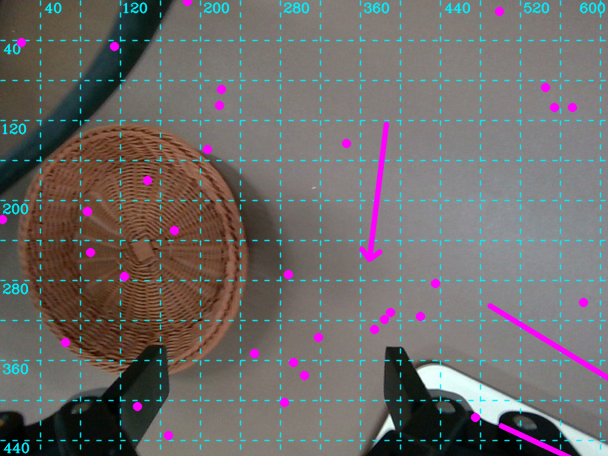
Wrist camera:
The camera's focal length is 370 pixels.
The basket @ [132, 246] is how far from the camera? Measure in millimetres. approx. 459 mm
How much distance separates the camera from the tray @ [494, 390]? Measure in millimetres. approx. 407 mm
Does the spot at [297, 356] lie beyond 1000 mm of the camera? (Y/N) N
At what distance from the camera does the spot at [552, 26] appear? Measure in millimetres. approx. 368 mm
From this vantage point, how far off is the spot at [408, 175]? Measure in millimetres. approx. 405 mm
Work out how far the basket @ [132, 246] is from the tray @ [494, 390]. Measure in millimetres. approx. 458 mm
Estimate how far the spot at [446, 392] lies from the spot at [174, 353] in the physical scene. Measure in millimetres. approx. 315 mm
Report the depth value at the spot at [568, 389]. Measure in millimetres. approx. 393 mm
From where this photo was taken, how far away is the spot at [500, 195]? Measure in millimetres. approx. 390 mm
